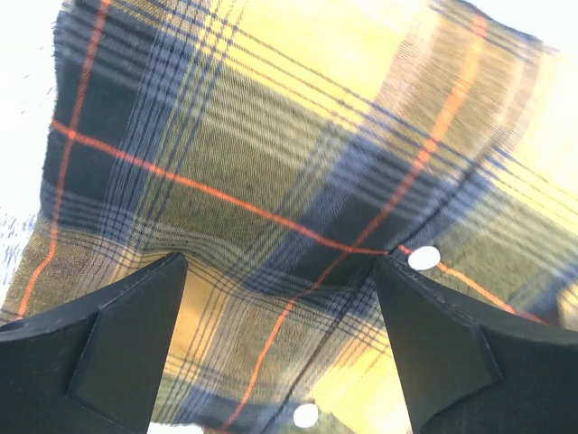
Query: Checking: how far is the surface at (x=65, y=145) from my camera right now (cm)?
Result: The camera is 12.1 cm from the surface at (x=65, y=145).
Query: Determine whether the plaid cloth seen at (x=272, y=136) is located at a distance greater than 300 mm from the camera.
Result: no
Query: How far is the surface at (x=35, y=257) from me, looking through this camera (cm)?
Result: Approximately 13.6 cm.
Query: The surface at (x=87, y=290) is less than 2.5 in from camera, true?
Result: no
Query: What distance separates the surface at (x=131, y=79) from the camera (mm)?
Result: It's 115 mm away.
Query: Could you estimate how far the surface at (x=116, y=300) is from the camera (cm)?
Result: Approximately 9.3 cm.
